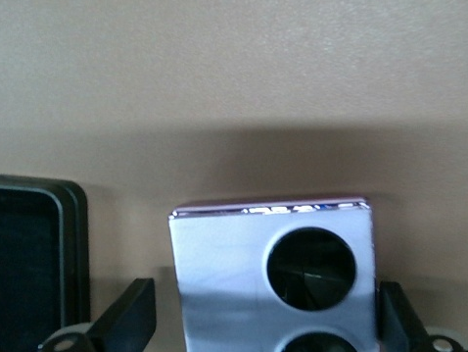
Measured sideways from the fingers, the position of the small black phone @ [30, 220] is 9 cm to the left.
